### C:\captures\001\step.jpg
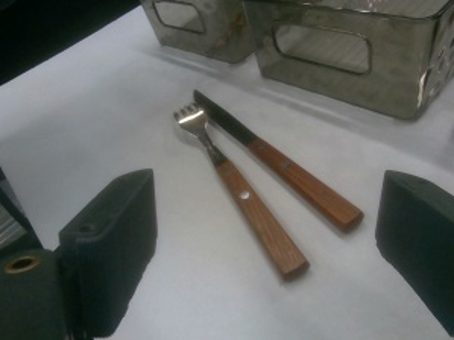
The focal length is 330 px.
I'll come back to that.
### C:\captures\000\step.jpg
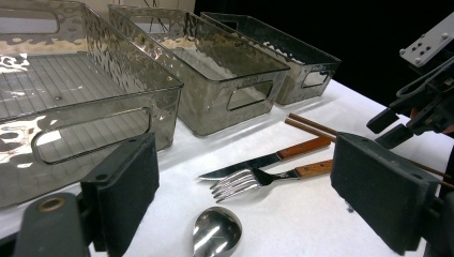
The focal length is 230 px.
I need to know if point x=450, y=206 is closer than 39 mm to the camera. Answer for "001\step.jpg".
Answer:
No
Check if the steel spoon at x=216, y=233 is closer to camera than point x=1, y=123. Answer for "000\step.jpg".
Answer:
No
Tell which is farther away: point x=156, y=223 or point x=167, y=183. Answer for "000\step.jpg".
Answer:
I'd go with point x=167, y=183.
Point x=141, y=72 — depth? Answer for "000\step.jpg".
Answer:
That's 265 mm.
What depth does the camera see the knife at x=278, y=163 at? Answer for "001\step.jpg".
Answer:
Its depth is about 226 mm.
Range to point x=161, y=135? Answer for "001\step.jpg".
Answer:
The depth is 298 mm.
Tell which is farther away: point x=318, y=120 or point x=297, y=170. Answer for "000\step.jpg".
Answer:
It's point x=318, y=120.
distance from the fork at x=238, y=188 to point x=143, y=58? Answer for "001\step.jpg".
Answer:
271 mm or so.
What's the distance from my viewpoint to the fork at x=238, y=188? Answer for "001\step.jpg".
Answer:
I'd estimate 221 mm.
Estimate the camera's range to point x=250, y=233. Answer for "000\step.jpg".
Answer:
196 mm.
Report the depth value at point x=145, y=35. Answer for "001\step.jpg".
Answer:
That's 461 mm.
